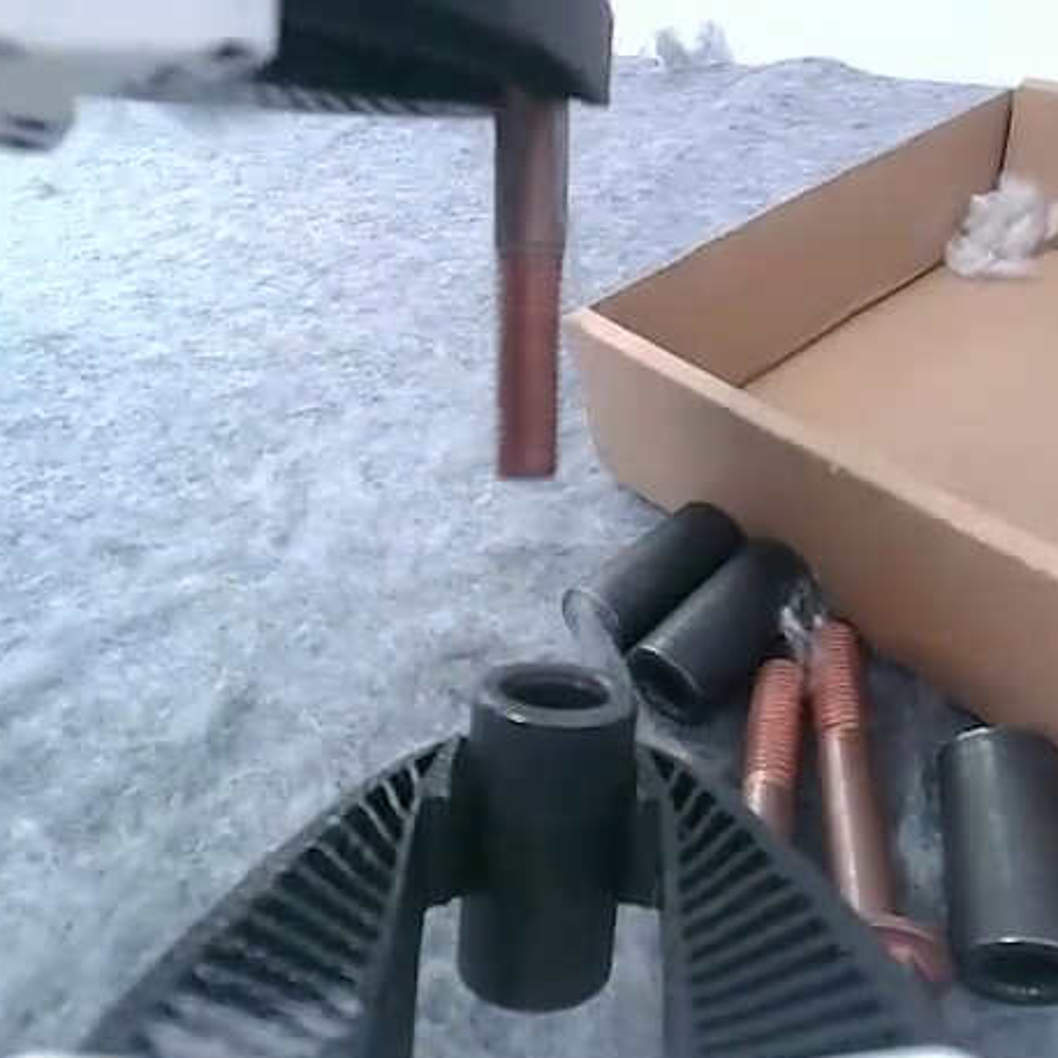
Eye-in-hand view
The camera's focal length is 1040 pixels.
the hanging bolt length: 46 mm
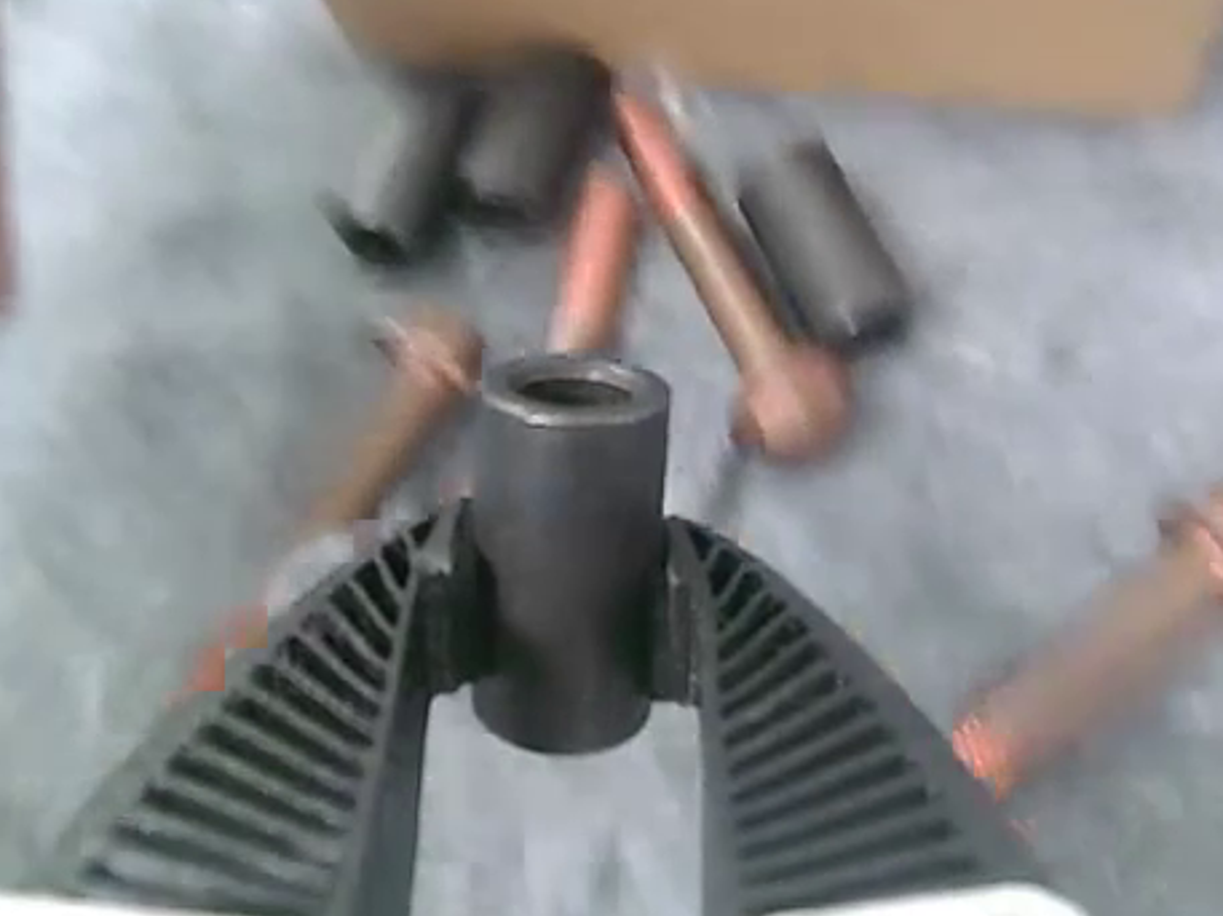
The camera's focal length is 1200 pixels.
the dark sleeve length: 39 mm
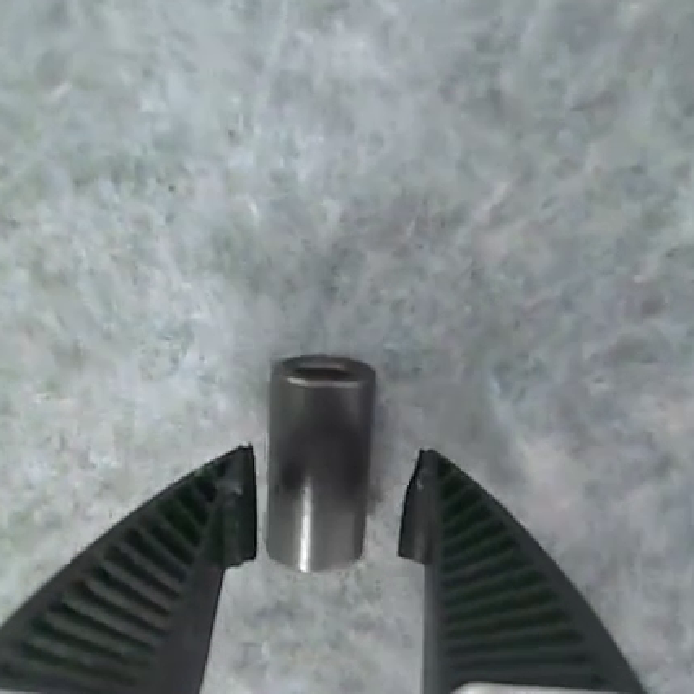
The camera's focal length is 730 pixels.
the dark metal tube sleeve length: 36 mm
